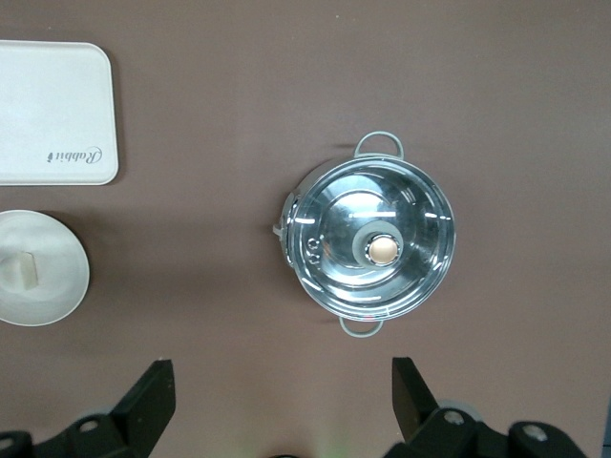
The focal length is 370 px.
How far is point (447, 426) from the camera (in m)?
0.100
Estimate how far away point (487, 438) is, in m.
0.101
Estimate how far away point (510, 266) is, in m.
0.691
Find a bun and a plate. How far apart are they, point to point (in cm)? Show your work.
Bun: at (20, 269), depth ~ 61.4 cm
Plate: at (52, 287), depth ~ 63.4 cm
Offset in the image plane ~ 5.3 cm
Depth offset = 63.4 - 61.4 = 2.0 cm
Straight-line distance = sqrt(offset in the image plane**2 + depth offset**2) = sqrt(5.3**2 + 2.0**2) = 5.7 cm
